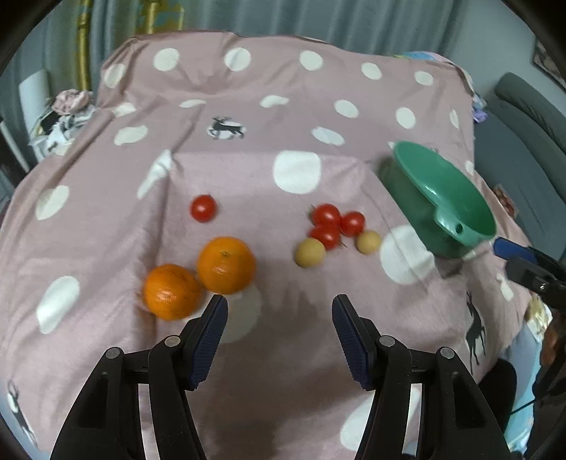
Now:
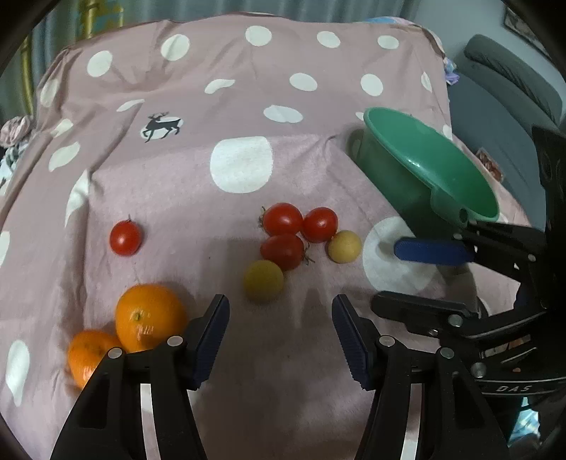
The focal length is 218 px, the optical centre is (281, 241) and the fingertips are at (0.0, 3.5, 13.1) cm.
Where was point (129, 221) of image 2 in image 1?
[209, 196]
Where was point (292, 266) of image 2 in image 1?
[330, 248]
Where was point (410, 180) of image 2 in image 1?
[422, 200]
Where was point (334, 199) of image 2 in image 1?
[363, 207]
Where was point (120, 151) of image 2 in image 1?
[192, 142]
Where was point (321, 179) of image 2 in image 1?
[355, 192]
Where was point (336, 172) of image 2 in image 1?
[367, 189]
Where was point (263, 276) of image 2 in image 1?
[312, 248]
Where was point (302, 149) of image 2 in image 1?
[343, 168]
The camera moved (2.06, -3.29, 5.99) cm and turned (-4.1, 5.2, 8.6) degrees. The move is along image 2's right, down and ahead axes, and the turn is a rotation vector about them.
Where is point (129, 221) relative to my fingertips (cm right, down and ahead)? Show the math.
In image 1: (209, 196)
Lens distortion: too large to triangulate
Estimated depth ≈ 14.4 cm
Right of the camera ≈ -12.2 cm
Down from the camera ≈ -1.6 cm
Offset = (right, down, depth) − fingertips = (-12.2, -1.6, 14.4) − (0.0, 3.5, 13.1) = (-12.2, -5.1, 1.3) cm
Between the fingers? no
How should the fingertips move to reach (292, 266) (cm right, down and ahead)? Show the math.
In image 1: (330, 248)
Lens distortion: small
Without the rotation = (330, 248) rotated by (4.1, -5.2, -8.6) degrees = (309, 227)
Shift in y = 227 − 266 = -39 px
Pixels from centre = 227 − 241 = -14 px
Depth = (focal length × move down − pixels from centre × move ahead) ÷ shift = (218 × (-3.29) − (-14) × 5.99) ÷ (-39) = (-717.22 − (-83.86)) ÷ (-39) = -633.36 ÷ (-39) = 16.2 cm
Right of the camera = (x − centre x) × depth ÷ focal length = (292 − 281) × 16.2 ÷ 218 = 0.8 cm
Down from the camera = (y − centre y) × depth ÷ focal length = (266 − 241) × 16.2 ÷ 218 = 1.9 cm
Offset = (right, down, depth) − fingertips = (0.8, 1.9, 16.2) − (0.0, 3.5, 13.1) = (0.8, -1.6, 3.1) cm
Between the fingers? no
